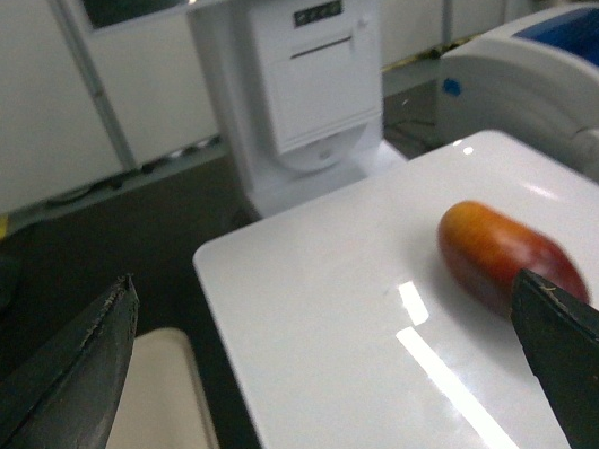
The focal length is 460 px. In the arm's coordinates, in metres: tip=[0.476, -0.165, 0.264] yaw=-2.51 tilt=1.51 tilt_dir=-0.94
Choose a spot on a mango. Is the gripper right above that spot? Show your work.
Mango: pixel (501, 252)
Spot straight below the gripper: below the image
Error right in the image ≈ 0.118 m
Error up in the image ≈ 0.156 m
Image right, in the arm's axes = (cos(yaw), sin(yaw)) = (cos(-2.51), sin(-2.51)) = (-0.807, -0.590)
Image up, in the arm's axes = (-sin(yaw), cos(yaw)) = (0.590, -0.807)
Move = error right × image right + error up × image up = 0.118 × (-0.807, -0.590) + 0.156 × (0.590, -0.807) = (-0.003, -0.196) m
Goal = tip + move = (0.476, -0.165) + (-0.003, -0.196) = (0.473, -0.361) m
Distance to move = √((-0.003)² + (-0.196)²) = 0.196 m
Lined up (within 0.02 m)? 0.196 ≥ 0.02, so no
